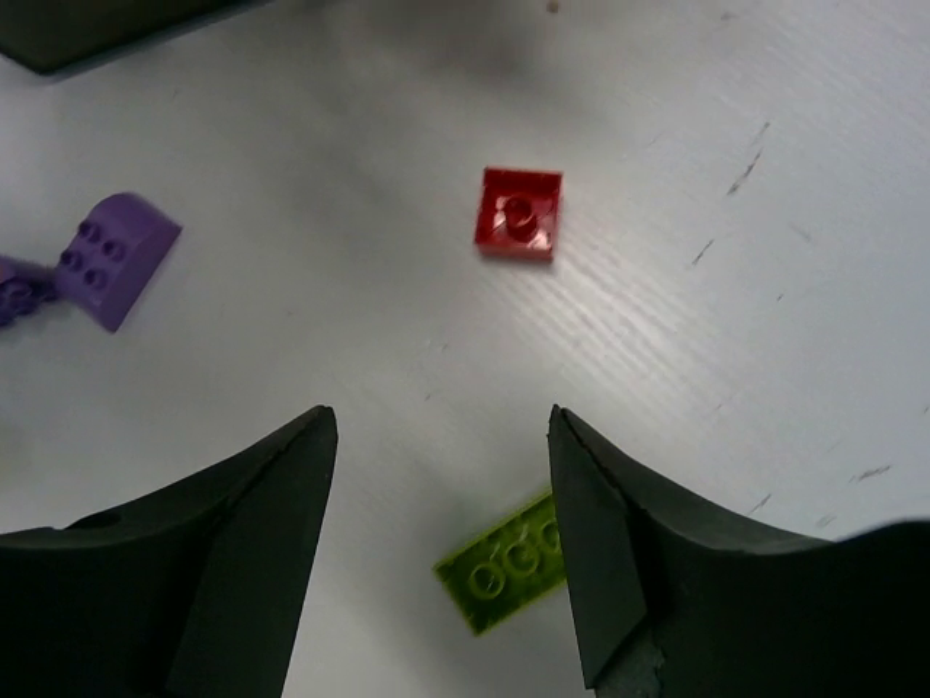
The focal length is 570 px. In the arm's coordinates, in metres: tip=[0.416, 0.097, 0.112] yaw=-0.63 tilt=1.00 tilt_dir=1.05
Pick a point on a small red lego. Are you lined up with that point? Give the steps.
Small red lego: at (518, 214)
Where the gripper would land if lowered straight down: (488, 419)
Offset right in the image ≈ 0.014 m
Offset up in the image ≈ 0.082 m
Image right, in the arm's axes = (cos(yaw), sin(yaw)) = (cos(-0.63), sin(-0.63)) = (0.808, -0.589)
Image up, in the arm's axes = (-sin(yaw), cos(yaw)) = (0.589, 0.808)
Move = offset right × image right + offset up × image up = 0.014 × (0.808, -0.589) + 0.082 × (0.589, 0.808) = (0.060, 0.058) m
Target = tip + move = (0.416, 0.097) + (0.060, 0.058) = (0.476, 0.155) m
Distance to move = √(0.060² + 0.058²) = 0.083 m
Lined up (within 0.02 m)? 0.083 ≥ 0.02, so no
